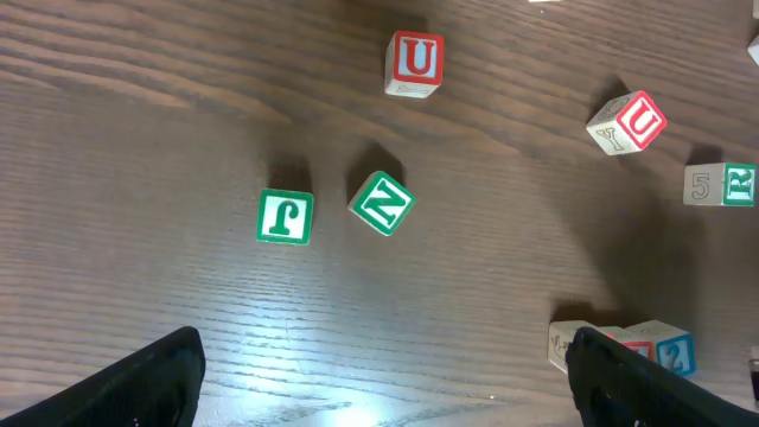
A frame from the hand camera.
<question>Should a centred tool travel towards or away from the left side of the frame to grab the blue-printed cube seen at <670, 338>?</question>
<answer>away from</answer>
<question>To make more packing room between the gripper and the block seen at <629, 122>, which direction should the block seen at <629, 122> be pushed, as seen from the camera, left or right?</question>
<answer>right</answer>
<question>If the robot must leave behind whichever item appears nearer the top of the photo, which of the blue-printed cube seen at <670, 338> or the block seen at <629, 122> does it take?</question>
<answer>the blue-printed cube</answer>
